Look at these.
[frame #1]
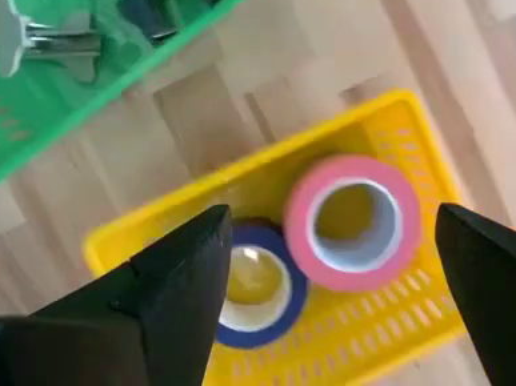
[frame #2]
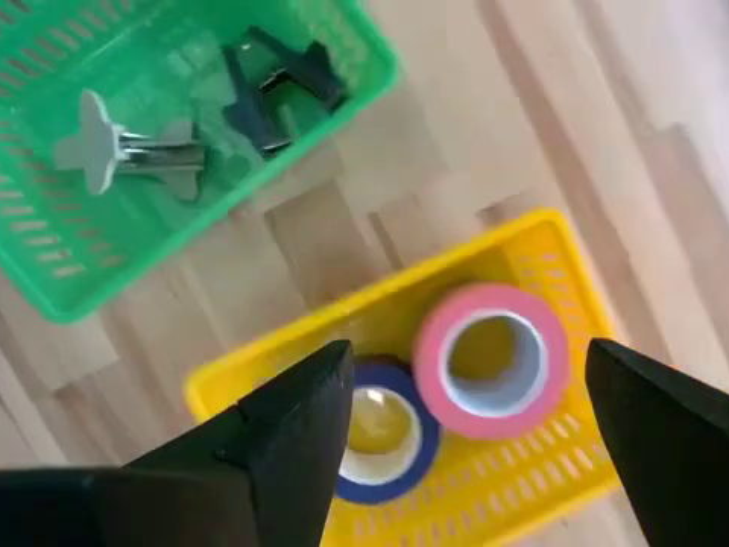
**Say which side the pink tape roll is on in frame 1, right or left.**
Right

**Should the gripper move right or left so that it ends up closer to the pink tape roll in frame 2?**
Right

